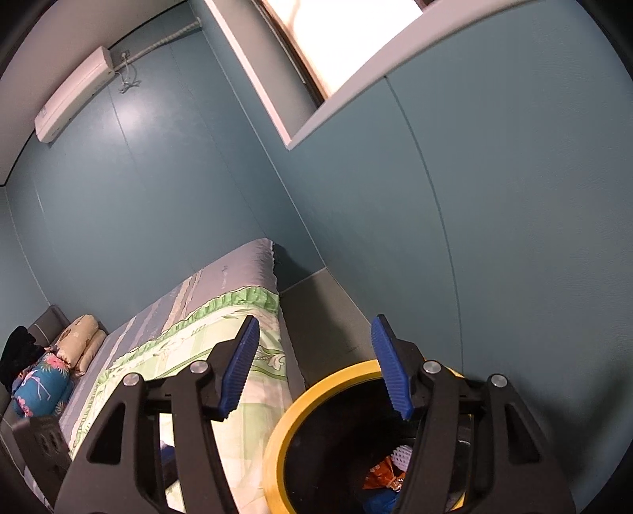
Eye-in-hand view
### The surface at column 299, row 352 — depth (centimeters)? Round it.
around 119 cm

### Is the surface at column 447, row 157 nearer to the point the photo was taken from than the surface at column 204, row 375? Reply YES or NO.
NO

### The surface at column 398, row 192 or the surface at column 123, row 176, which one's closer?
the surface at column 398, row 192

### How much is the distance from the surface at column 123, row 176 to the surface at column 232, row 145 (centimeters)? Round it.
around 87 cm

